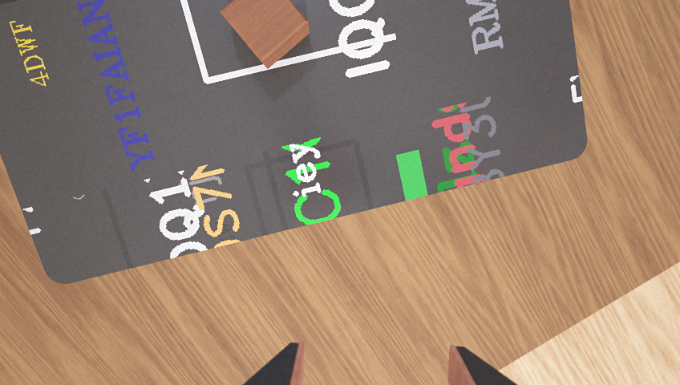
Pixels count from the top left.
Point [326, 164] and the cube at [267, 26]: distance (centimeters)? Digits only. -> 8.2
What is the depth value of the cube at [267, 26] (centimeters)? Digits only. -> 20.3
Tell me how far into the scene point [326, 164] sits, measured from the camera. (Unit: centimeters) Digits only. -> 24.6
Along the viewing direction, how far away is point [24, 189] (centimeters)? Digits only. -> 23.7
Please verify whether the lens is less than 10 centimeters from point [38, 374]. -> No
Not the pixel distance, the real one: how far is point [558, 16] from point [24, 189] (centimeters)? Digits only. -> 32.1
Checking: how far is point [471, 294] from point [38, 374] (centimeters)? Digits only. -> 27.3
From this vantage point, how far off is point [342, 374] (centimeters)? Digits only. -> 27.0
